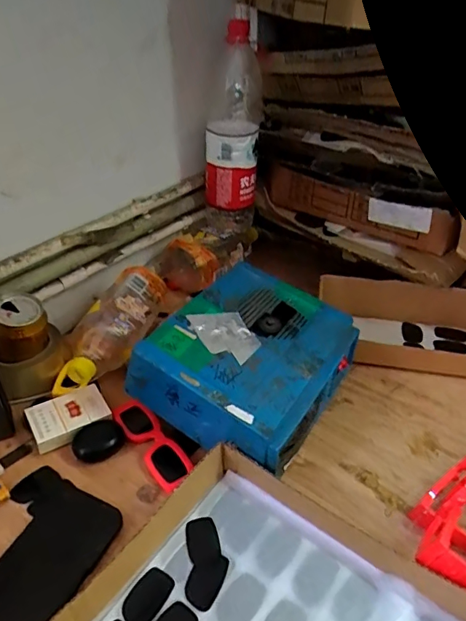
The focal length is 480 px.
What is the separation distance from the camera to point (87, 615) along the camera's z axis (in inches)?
15.24

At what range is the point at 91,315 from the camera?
63.1cm

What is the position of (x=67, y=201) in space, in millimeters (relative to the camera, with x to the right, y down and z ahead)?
(-251, -165, 722)

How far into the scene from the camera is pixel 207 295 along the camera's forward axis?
0.613 meters

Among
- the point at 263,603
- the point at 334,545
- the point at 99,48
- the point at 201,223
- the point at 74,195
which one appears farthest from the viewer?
the point at 201,223

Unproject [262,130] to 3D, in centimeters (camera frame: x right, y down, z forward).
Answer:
(5.2, -31.6, 83.5)

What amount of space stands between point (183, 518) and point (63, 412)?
0.689 feet

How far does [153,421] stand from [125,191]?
15.65 inches

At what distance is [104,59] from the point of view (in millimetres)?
560

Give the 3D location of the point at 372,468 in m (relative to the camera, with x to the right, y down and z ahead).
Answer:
(0.163, 0.184, 0.554)

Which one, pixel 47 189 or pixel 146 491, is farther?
pixel 47 189

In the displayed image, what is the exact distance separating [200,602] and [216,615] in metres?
0.018

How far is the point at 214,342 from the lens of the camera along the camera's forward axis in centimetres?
54.7

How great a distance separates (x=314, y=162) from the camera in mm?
818

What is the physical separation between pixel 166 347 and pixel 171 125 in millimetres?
474

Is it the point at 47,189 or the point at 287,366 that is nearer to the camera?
the point at 287,366

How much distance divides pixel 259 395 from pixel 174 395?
94 mm

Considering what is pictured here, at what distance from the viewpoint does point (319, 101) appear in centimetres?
77.6

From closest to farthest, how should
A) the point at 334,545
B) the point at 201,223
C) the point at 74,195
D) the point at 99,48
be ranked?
the point at 334,545
the point at 99,48
the point at 74,195
the point at 201,223

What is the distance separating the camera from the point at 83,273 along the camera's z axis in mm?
732

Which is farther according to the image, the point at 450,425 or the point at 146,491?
the point at 450,425

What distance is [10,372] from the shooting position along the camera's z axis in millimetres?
601

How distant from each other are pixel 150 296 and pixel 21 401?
0.219 meters
